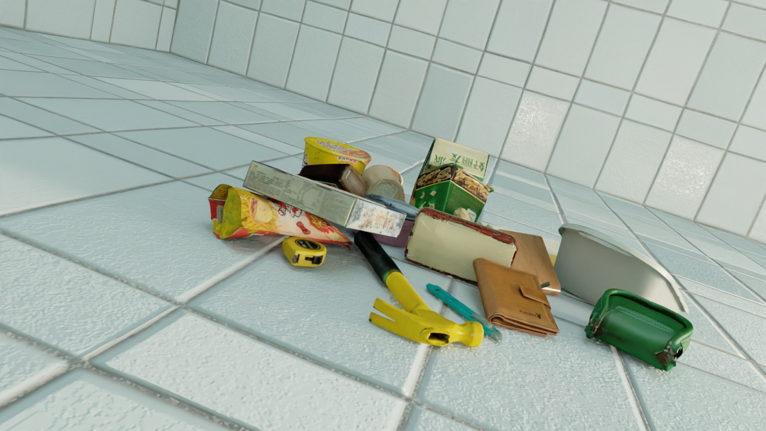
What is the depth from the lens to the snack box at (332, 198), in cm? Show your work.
Edge pixels: (246, 175), (400, 228)
Physical span parallel to the image plane: about 24.3 cm
Span in pixels = sqrt((400 - 246)^2 + (228 - 175)^2) = 163 px
Focal length: about 550 px
Distance = focal length * physical span / span in pixels = 550 * 24.3 / 163 = 82.0 cm
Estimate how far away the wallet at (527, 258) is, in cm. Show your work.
Edge pixels: (501, 229), (558, 294)
Physical span parallel to the image plane: about 14.9 cm
Span in pixels = sqrt((558 - 501)^2 + (294 - 229)^2) = 86 px
Distance = focal length * physical span / span in pixels = 550 * 14.9 / 86 = 95.3 cm
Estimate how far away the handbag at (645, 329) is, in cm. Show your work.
Edge pixels: (594, 306), (687, 348)
Physical span parallel to the image plane: about 14.5 cm
Span in pixels = sqrt((687 - 594)^2 + (348 - 306)^2) = 102 px
Distance = focal length * physical span / span in pixels = 550 * 14.5 / 102 = 78.2 cm
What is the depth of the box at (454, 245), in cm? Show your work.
Edge pixels: (411, 232), (511, 265)
Physical span parallel to the image plane: about 16.9 cm
Span in pixels = sqrt((511 - 411)^2 + (265 - 232)^2) = 105 px
Distance = focal length * physical span / span in pixels = 550 * 16.9 / 105 = 88.5 cm
